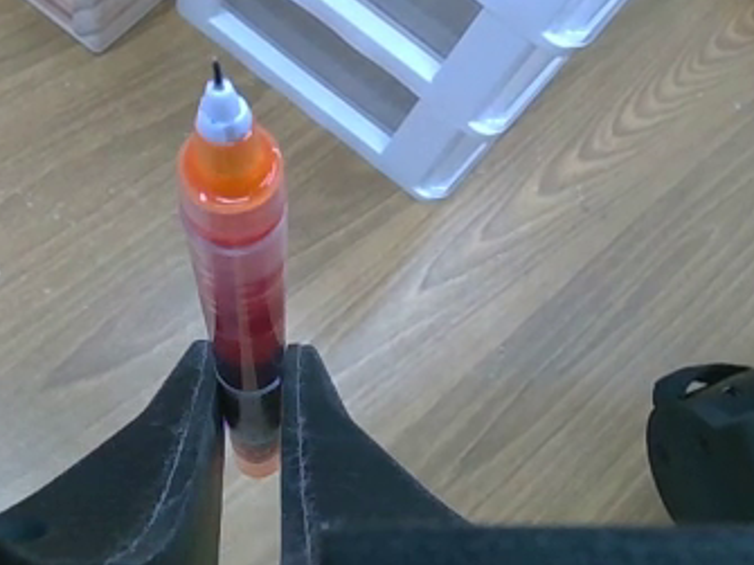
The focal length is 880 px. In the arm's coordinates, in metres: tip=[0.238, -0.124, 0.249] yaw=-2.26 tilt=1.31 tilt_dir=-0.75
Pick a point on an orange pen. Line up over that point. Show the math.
Orange pen: pixel (230, 160)
Spot straight below the gripper: (152, 530)
Offset right in the image ≈ -0.015 m (as if seen from straight overhead; perspective puts the point's pixel right of the landing spot)
Offset up in the image ≈ -0.005 m (as if seen from straight overhead; perspective puts the point's pixel above the landing spot)
Image right, in the arm's axes = (cos(yaw), sin(yaw)) = (cos(-2.26), sin(-2.26)) = (-0.636, -0.772)
Image up, in the arm's axes = (-sin(yaw), cos(yaw)) = (0.772, -0.636)
Move = offset right · image right + offset up · image up = -0.015 · (-0.636, -0.772) + (-0.005) · (0.772, -0.636) = (0.006, 0.015) m
Target = tip + move = (0.238, -0.124) + (0.006, 0.015) = (0.244, -0.109) m
Length of the move = √(0.006² + 0.015²) = 0.016 m
Already lined up (within 0.02 m)? 0.016 < 0.02, so yes
